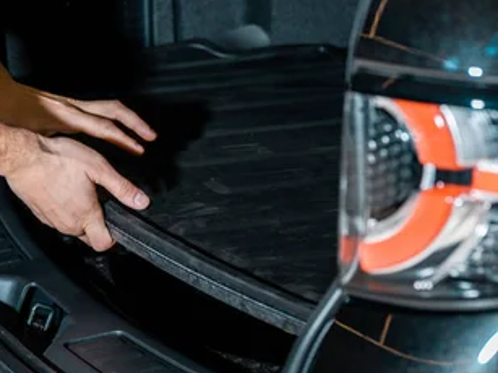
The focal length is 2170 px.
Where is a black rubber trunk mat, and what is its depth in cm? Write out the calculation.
Pixel: (245, 164)
Edge pixels: (223, 57), (278, 287)
Apparent size = sqrt((278 - 223)**2 + (287 - 57)**2) = 236 px
Actual size ~ 31.7 cm
Depth = focal length * actual size / apparent size = 2170 * 31.7 / 236 = 291.5 cm
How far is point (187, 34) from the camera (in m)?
3.41
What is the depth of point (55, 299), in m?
2.62
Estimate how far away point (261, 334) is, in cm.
291.0
